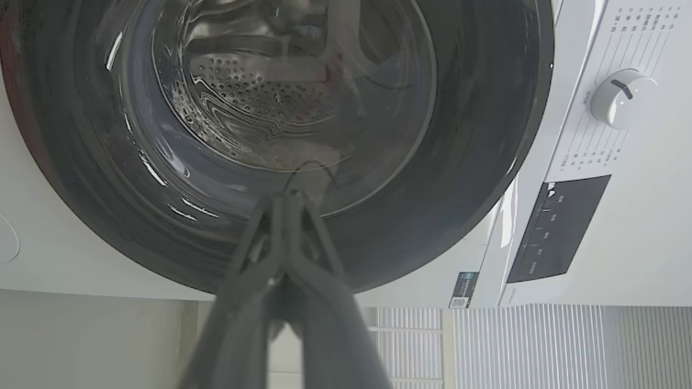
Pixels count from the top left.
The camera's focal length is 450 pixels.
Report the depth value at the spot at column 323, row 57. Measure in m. Approximately 0.468 metres
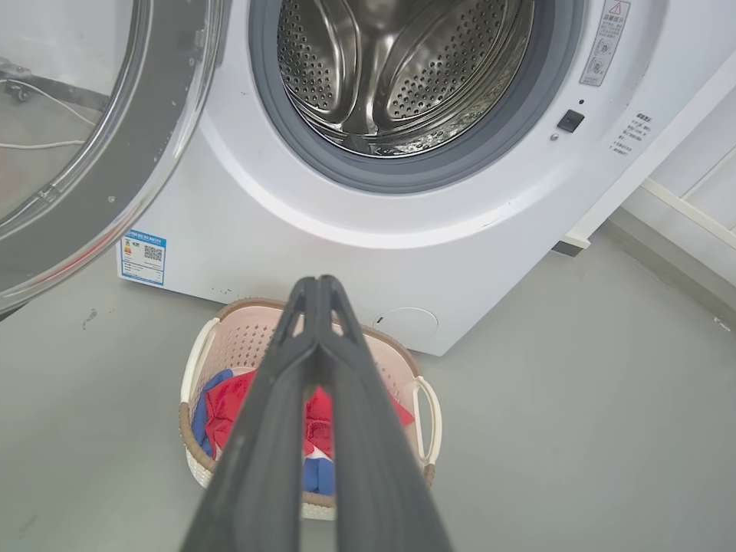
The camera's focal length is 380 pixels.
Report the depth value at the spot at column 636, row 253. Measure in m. Approximately 1.648 metres
